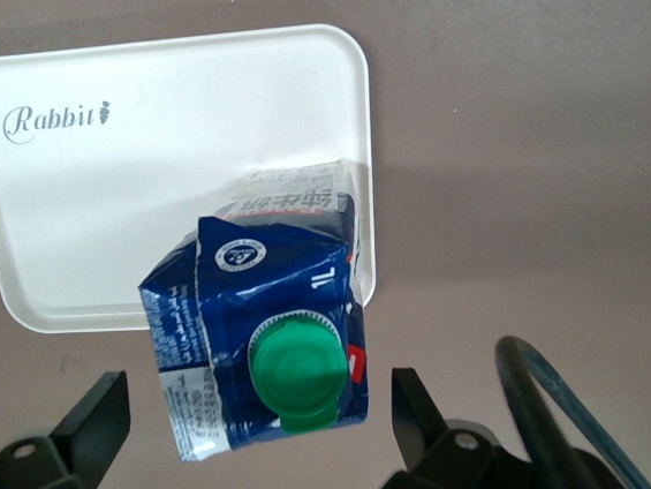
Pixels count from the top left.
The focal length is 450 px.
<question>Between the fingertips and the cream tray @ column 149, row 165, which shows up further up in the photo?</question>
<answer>the cream tray @ column 149, row 165</answer>
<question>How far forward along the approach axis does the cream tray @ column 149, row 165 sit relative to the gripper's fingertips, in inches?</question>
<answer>about 7.2 in</answer>
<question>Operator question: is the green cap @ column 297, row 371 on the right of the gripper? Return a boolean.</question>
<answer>true</answer>
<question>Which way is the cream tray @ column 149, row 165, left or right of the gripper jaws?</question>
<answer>left</answer>
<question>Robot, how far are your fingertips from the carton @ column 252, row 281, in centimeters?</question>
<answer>about 4.6 cm</answer>
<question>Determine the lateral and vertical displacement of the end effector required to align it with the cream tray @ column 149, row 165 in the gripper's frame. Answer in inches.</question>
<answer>left: 3.7 in / up: 3.0 in</answer>
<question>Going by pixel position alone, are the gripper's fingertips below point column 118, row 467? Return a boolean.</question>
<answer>false</answer>
